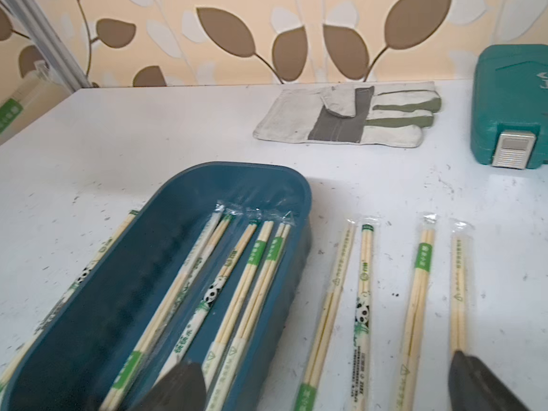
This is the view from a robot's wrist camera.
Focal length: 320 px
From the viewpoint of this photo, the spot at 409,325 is 24.5 cm away.
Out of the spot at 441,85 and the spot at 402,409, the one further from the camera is the spot at 441,85.
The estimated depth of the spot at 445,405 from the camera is 20.6 cm.
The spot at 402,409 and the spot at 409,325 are 5.7 cm apart.
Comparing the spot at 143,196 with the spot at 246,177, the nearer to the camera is the spot at 246,177.
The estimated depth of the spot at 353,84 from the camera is 51.4 cm.
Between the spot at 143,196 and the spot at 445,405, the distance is 41.0 cm.
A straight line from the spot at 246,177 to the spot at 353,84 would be 28.4 cm long.
